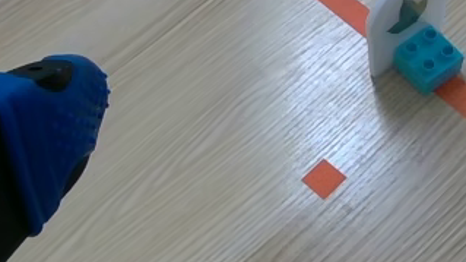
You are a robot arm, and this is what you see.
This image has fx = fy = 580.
Please check if the teal toy brick located at (425, 59)'s width goes beyond 8 cm. Answer yes or no.
Answer: no
Give the depth of the teal toy brick located at (425, 59) relative to the camera. Reply in plain English.
Answer: The picture puts the teal toy brick located at (425, 59) at a depth of 36.3 cm.
